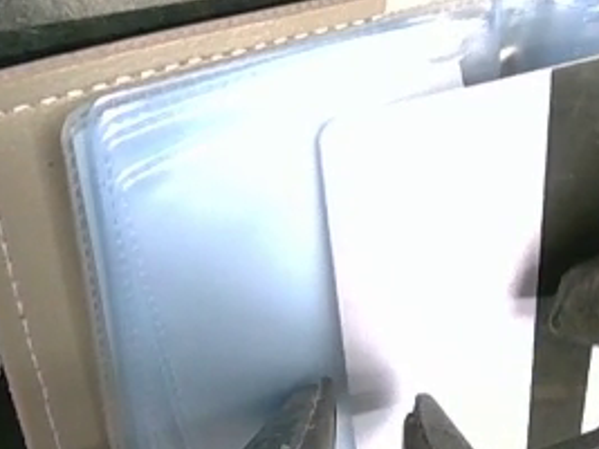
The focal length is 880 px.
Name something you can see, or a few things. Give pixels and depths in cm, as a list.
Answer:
- white striped credit card (436, 288): 14.0 cm

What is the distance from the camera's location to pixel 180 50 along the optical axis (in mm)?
110

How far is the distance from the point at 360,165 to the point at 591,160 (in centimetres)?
3.9

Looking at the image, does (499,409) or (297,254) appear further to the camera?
(499,409)

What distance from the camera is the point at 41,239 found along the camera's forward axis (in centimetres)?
11.1

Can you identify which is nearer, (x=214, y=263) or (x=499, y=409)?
(x=214, y=263)

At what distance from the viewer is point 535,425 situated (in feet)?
0.556

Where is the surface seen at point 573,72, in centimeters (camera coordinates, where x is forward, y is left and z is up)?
(12.6, -4.0, 2.2)

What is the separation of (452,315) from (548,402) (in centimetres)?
3.8

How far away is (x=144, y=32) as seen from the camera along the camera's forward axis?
11.0 cm

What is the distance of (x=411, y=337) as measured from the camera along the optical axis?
0.144 meters

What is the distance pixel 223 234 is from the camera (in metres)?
0.120

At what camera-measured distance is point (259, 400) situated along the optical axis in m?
0.139

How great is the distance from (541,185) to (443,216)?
0.017 m

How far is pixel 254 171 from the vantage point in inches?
4.65

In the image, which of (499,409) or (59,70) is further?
(499,409)

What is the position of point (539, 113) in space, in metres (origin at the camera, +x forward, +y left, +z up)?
(0.129, -0.035, 0.016)
